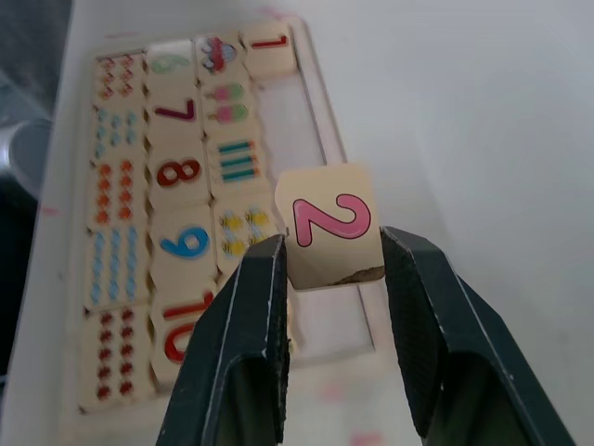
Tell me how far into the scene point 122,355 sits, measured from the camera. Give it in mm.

141 millimeters

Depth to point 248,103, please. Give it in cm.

18.9 centimeters

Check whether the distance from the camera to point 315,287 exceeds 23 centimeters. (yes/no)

No

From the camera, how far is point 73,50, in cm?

22.0 centimeters

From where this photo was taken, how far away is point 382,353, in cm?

14.1 centimeters

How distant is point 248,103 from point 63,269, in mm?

118 millimeters

